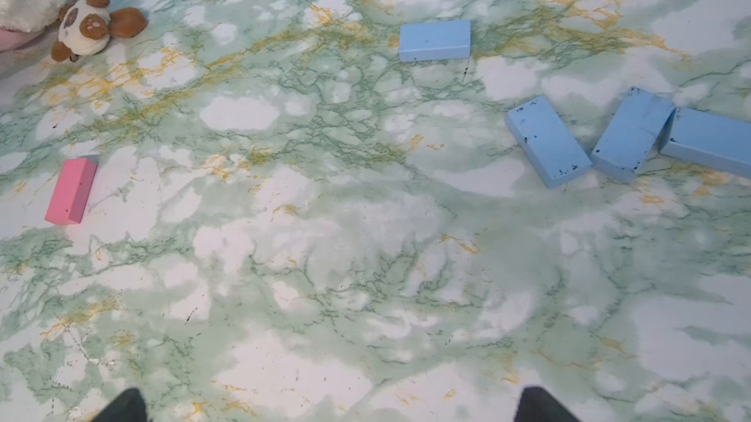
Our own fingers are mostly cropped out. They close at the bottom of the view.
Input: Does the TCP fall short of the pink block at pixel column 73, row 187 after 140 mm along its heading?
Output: yes
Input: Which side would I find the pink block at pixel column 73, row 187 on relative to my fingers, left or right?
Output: left
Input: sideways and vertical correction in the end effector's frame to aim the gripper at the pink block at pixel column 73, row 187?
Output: left: 242 mm, down: 90 mm
